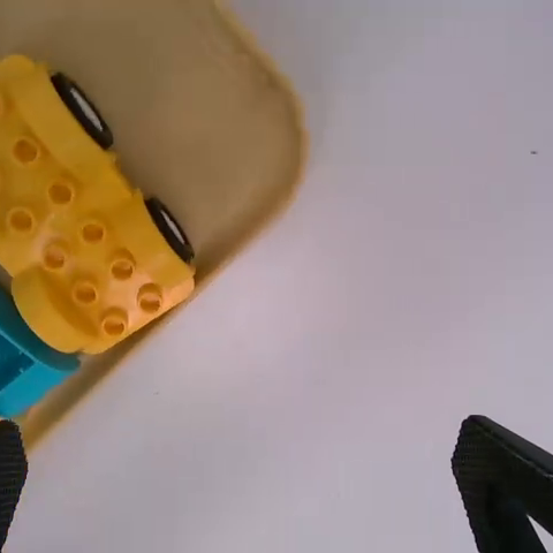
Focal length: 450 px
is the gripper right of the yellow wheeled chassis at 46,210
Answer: yep
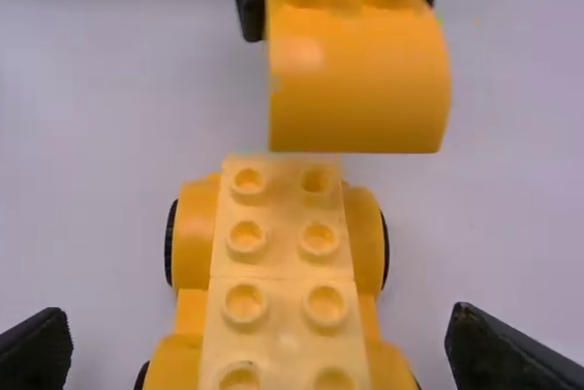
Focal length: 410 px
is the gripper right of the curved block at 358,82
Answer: nope
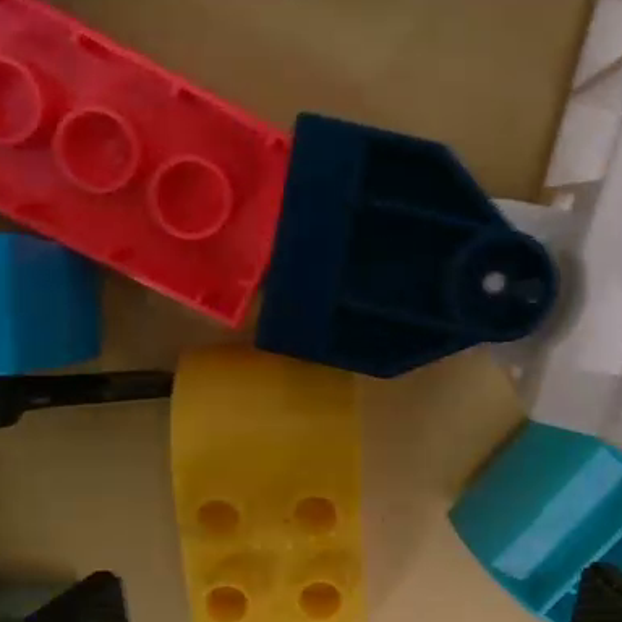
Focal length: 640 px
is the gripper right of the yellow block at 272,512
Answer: yep
